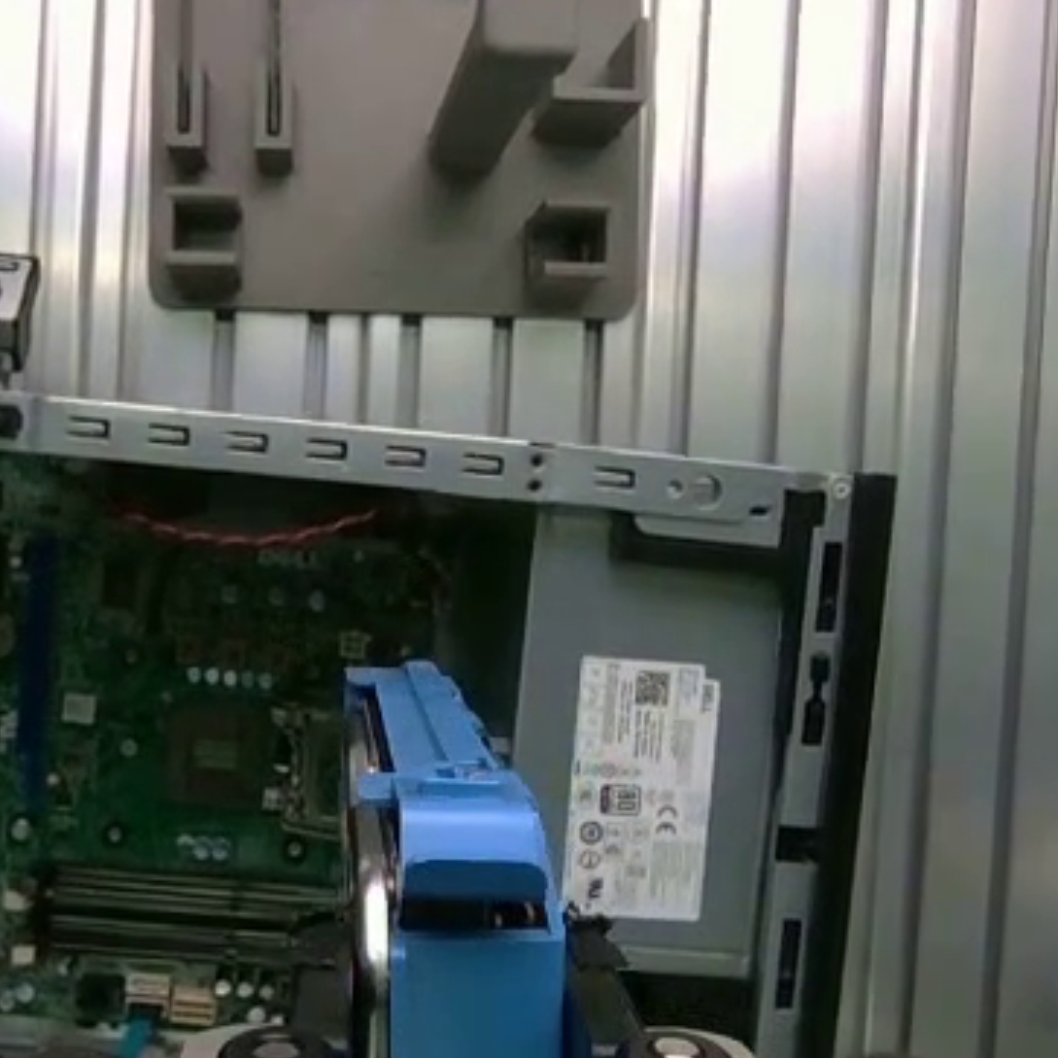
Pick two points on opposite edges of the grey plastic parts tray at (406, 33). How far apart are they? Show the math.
Actual span: about 20.3 cm
Edges: (154, 64), (647, 75)
Span in pixels = sqrt((647 - 154)^2 + (75 - 64)^2) = 493 px
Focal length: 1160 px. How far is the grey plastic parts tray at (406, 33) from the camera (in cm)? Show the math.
Depth = focal length * actual span / span in pixels = 1160 * 20.3 / 493 = 47.8 cm
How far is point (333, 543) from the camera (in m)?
0.483
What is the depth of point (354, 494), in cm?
33.7
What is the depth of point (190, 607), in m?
0.482
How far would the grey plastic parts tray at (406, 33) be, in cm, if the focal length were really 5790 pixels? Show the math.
Depth = focal length * actual span / span in pixels = 5790 * 20.3 / 493 = 238.4 cm
